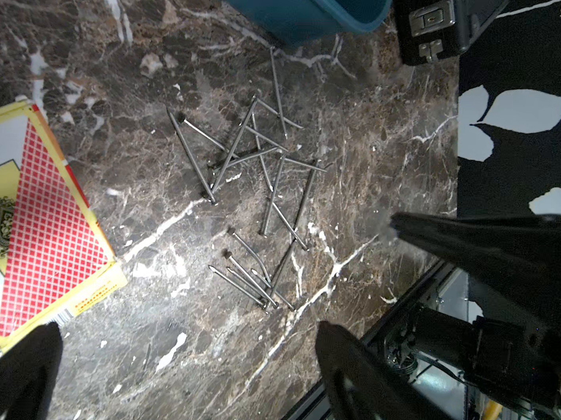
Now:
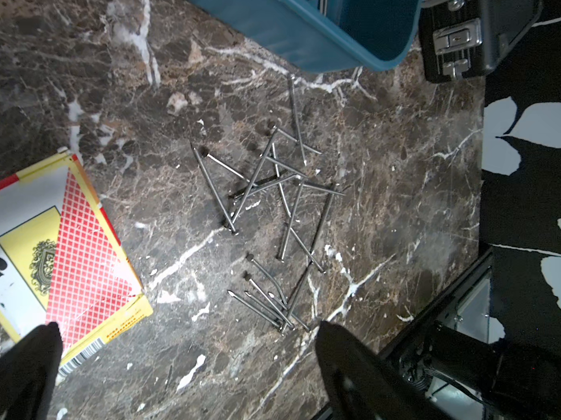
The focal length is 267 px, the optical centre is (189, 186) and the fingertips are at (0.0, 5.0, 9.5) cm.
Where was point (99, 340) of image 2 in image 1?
[66, 311]
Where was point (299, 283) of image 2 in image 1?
[283, 261]
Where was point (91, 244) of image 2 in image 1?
[56, 205]
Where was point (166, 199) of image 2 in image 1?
[141, 165]
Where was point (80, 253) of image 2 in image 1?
[43, 214]
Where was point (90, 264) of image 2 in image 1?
[55, 227]
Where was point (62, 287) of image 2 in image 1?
[23, 251]
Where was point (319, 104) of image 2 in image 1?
[299, 78]
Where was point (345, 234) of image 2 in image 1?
[328, 212]
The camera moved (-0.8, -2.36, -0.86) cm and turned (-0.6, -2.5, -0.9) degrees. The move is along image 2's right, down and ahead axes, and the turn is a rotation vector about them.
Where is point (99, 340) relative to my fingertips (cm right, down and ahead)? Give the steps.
Same point in image 1: (66, 311)
Lens distortion: small
With the camera's turn undone = (66, 311) rotated by (0.6, 2.5, 0.9) degrees = (79, 303)
Parallax in y = 303 - 340 = -37 px
Pixels from centre = 303 - 186 = 117 px
Depth = (focal length * move down - pixels from centre * move ahead) / parallax = (267 * (-2.36) - 117 * (-0.86)) / (-37) = (-630.12 - (-100.62)) / (-37) = -529.5 / (-37) = 14.3 cm
Right of the camera ≈ -4.9 cm
Down from the camera ≈ 7.8 cm
From the fingertips = (right, down, depth) - fingertips = (-4.9, 7.8, 14.3) - (0.0, 5.0, 9.5) = (-4.9, 2.8, 4.8) cm
Between the fingers? no
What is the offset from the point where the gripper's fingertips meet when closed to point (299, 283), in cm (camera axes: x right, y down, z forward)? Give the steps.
Same point in image 1: (283, 261)
Lens distortion: small
With the camera's turn undone = (283, 261) rotated by (0.6, 2.5, 0.9) degrees = (295, 261)
Parallax in y = 261 - 283 = -22 px
Pixels from centre = 261 - 186 = 75 px
Depth = (focal length * move down - pixels from centre * move ahead) / parallax = (267 * (-2.36) - 75 * (-0.86)) / (-22) = (-630.12 - (-64.5)) / (-22) = -565.62 / (-22) = 25.7 cm
Right of the camera ≈ 10.6 cm
Down from the camera ≈ 8.8 cm
From the fingertips = (right, down, depth) - fingertips = (10.6, 8.8, 25.7) - (0.0, 5.0, 9.5) = (10.6, 3.8, 16.2) cm
Between the fingers? no
